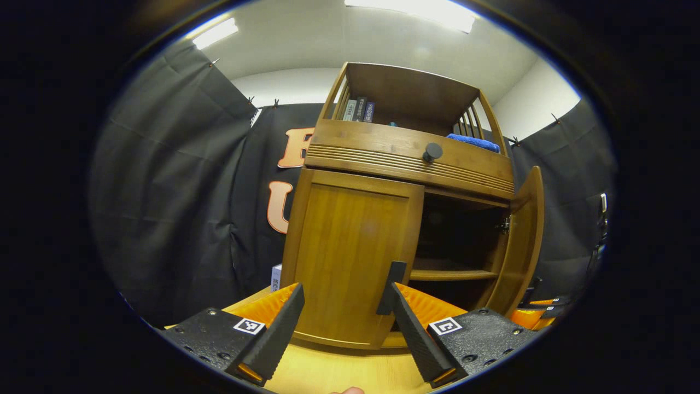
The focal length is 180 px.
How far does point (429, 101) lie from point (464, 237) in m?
0.690

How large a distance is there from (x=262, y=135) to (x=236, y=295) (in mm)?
1254

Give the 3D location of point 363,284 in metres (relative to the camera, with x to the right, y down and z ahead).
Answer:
(0.032, 0.207, 0.334)

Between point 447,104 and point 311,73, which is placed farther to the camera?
point 311,73

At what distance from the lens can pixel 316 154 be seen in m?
0.392

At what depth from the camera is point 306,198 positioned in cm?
37.3

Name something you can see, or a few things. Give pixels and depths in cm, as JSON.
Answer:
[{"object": "black knob", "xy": [432, 151], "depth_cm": 32.7}, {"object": "black handle", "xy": [396, 272], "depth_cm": 29.6}, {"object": "blue cloth", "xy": [473, 142], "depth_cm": 37.7}, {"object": "inner shelf", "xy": [454, 273], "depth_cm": 35.6}, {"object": "wooden shoe cabinet", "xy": [407, 156], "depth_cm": 37.2}]

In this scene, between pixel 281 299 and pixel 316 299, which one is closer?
pixel 281 299

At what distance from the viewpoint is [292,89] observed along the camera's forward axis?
1281mm

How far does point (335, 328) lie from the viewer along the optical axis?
0.317m

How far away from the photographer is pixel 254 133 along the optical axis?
1030 millimetres

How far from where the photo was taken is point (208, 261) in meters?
0.694

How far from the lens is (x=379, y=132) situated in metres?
0.393

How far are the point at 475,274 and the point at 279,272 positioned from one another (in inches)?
23.93

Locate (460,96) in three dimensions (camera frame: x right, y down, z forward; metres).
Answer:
(0.488, -0.514, 0.520)

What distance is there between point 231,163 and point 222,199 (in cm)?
25.9

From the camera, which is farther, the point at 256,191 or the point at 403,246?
the point at 256,191

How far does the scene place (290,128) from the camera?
1.019 metres
